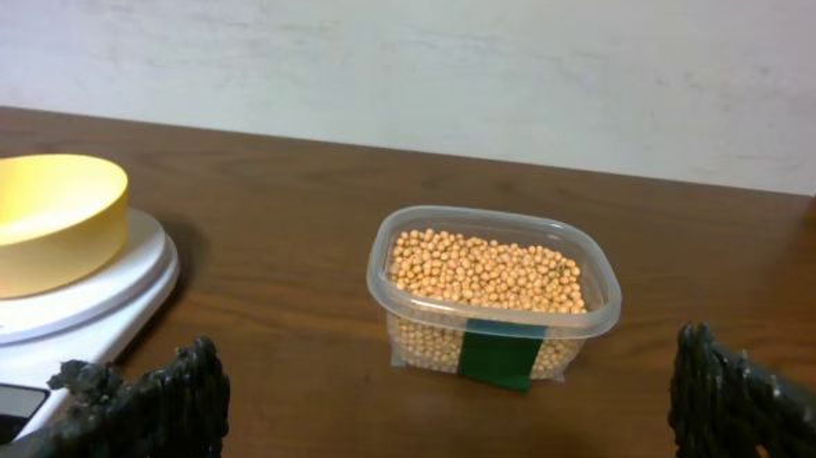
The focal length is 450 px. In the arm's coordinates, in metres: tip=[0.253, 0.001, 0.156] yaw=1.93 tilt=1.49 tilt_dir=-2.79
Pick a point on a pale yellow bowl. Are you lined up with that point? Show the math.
Pale yellow bowl: pixel (63, 190)
Going straight down, the gripper lands: below the image
Gap right in the image ≈ -0.268 m
Gap up in the image ≈ 0.225 m
Image right, in the arm's axes = (cos(yaw), sin(yaw)) = (cos(1.93), sin(1.93)) = (-0.352, 0.936)
Image up, in the arm's axes = (-sin(yaw), cos(yaw)) = (-0.936, -0.352)
Move = gap right × image right + gap up × image up = -0.268 × (-0.352, 0.936) + 0.225 × (-0.936, -0.352) = (-0.116, -0.330) m
Goal = tip + move = (0.253, 0.001) + (-0.116, -0.330) = (0.137, -0.329) m
Distance to move = √((-0.116)² + (-0.330)²) = 0.350 m
Lined up (within 0.02 m)? 0.350 ≥ 0.02, so no
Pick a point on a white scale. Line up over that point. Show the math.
White scale: pixel (78, 321)
Going straight down, the gripper lands: below the image
Gap right in the image ≈ -0.206 m
Gap up in the image ≈ 0.135 m
Image right, in the arm's axes = (cos(yaw), sin(yaw)) = (cos(1.93), sin(1.93)) = (-0.352, 0.936)
Image up, in the arm's axes = (-sin(yaw), cos(yaw)) = (-0.936, -0.352)
Move = gap right × image right + gap up × image up = -0.206 × (-0.352, 0.936) + 0.135 × (-0.936, -0.352) = (-0.054, -0.240) m
Goal = tip + move = (0.253, 0.001) + (-0.054, -0.240) = (0.199, -0.239) m
Distance to move = √((-0.054)² + (-0.240)²) = 0.246 m
Lined up to begin with (within 0.02 m)? 0.246 ≥ 0.02, so no
